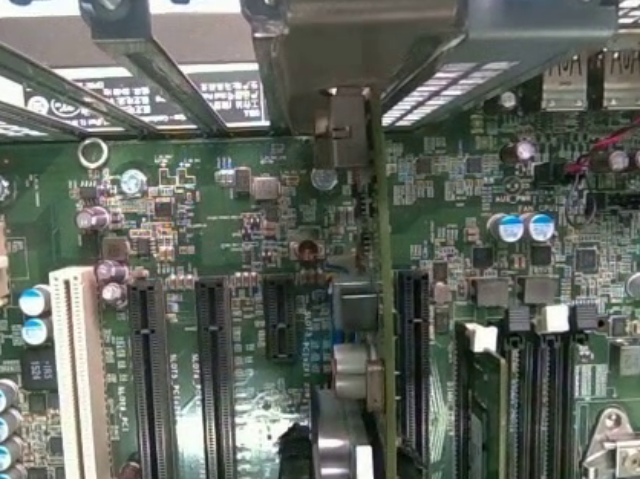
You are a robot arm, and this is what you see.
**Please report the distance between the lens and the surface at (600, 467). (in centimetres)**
It's about 19.5cm away.

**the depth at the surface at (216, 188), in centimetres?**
The depth is 18.5cm.

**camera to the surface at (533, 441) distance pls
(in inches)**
Estimated at 7.6in.

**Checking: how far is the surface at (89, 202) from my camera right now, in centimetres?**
It's about 18.3cm away.

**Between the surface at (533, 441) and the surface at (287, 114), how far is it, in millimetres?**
Around 131mm, point to point.

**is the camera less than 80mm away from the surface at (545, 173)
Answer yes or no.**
no

